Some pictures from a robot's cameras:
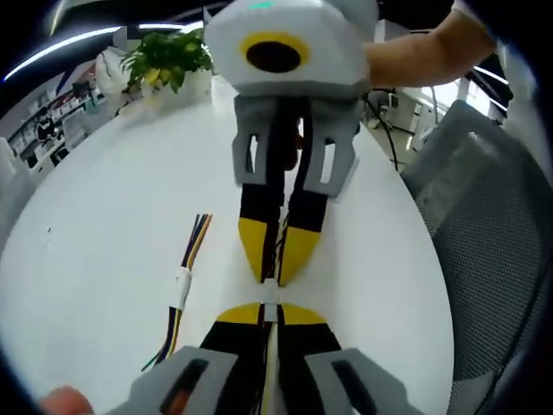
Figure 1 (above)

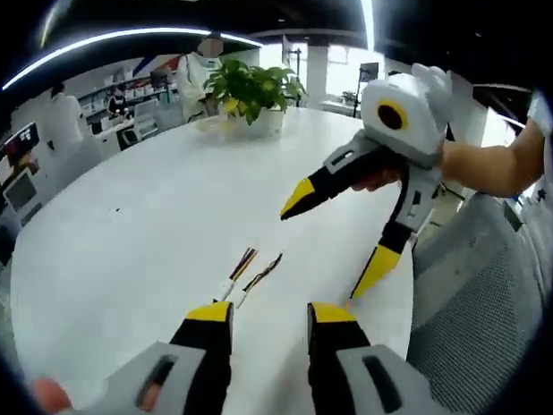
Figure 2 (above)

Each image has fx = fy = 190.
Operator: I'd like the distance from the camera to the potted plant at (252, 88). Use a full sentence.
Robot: The camera is separated from the potted plant at (252, 88) by 22.4in.
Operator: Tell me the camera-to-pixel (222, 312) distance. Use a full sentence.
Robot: From the viewpoint of this photo, pixel (222, 312) is 3.5in away.
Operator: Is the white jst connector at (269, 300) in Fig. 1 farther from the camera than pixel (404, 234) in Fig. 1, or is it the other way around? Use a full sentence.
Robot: Given the white jst connector at (269, 300) in Fig. 1 and pixel (404, 234) in Fig. 1, the farther one from the lens is pixel (404, 234) in Fig. 1.
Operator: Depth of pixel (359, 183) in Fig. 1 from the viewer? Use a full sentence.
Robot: From the lens, pixel (359, 183) in Fig. 1 is about 8.8in away.
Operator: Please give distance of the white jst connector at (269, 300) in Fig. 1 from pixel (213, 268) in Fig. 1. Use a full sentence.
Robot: The distance of the white jst connector at (269, 300) in Fig. 1 from pixel (213, 268) in Fig. 1 is about 2.1in.
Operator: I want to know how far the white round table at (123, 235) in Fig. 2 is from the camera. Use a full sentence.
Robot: Measured from the camera, the white round table at (123, 235) in Fig. 2 is 10.7in away.
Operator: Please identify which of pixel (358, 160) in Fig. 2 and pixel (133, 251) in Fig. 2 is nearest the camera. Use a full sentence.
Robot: When pixel (358, 160) in Fig. 2 and pixel (133, 251) in Fig. 2 are compared by distance to the camera, the closer is pixel (358, 160) in Fig. 2.
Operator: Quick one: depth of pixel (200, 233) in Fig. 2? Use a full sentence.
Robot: Measured from the camera, pixel (200, 233) in Fig. 2 is 11.5in away.
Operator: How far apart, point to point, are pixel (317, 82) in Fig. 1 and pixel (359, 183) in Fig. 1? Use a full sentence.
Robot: The distance of pixel (317, 82) in Fig. 1 from pixel (359, 183) in Fig. 1 is about 6.8in.
